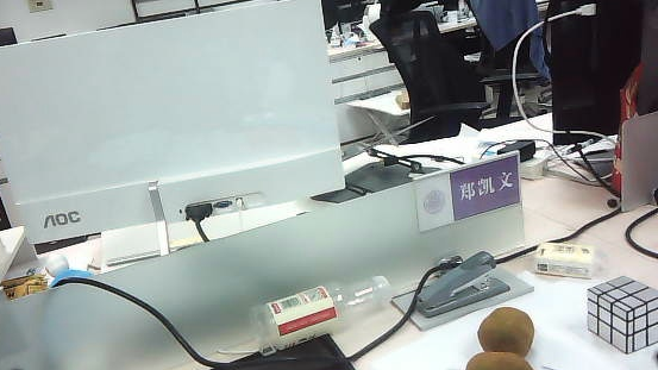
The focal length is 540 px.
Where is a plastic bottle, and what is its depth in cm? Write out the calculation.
Location: (318, 311)
Edges: (255, 332), (389, 287)
Span in the image = sqrt((389 - 255)**2 + (332 - 287)**2) = 141 px
True span ~ 20.2 cm
Depth = focal length * true span / span in the image = 540 * 20.2 / 141 = 77.4 cm
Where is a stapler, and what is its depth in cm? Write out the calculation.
Location: (469, 283)
Edges: (418, 298), (491, 272)
Span in the image = sqrt((491 - 418)**2 + (298 - 272)**2) = 77 px
True span ~ 11.4 cm
Depth = focal length * true span / span in the image = 540 * 11.4 / 77 = 79.9 cm
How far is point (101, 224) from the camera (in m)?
0.887
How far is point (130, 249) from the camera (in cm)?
105.9
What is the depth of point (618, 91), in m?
1.058
